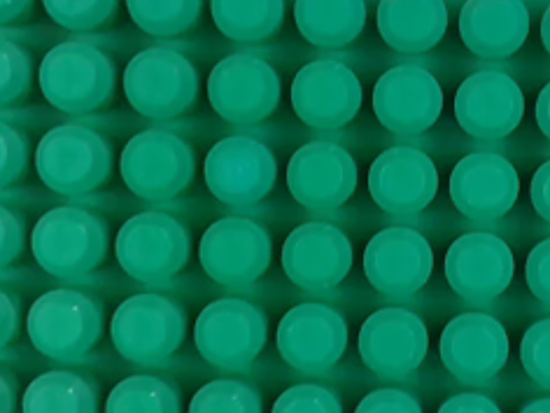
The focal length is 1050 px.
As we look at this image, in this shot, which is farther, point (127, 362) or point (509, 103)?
point (127, 362)

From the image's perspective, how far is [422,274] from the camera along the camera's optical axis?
40.4cm

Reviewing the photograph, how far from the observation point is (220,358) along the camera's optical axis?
1.373 ft

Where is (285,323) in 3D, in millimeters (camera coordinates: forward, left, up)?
(415, -4, -45)

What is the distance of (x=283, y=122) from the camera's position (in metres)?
0.421

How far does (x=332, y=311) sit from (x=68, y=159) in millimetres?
116

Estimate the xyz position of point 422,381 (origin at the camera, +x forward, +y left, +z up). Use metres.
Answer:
(0.414, -0.058, -0.069)

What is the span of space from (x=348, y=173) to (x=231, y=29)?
0.233 ft

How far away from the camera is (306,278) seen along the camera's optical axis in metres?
0.410

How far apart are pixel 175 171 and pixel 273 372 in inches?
3.44

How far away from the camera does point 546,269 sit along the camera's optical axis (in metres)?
0.396

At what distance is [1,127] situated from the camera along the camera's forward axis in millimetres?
432

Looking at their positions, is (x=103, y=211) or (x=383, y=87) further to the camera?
(x=103, y=211)

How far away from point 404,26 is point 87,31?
12.3cm

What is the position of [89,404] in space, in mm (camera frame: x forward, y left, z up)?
(430, 70, -77)

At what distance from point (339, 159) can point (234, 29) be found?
0.064 metres

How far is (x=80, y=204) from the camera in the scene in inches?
17.08

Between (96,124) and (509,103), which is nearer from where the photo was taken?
(509,103)

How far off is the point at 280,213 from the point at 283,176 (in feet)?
0.048

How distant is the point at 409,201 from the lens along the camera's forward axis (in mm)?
405

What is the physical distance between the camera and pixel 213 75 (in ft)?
1.367
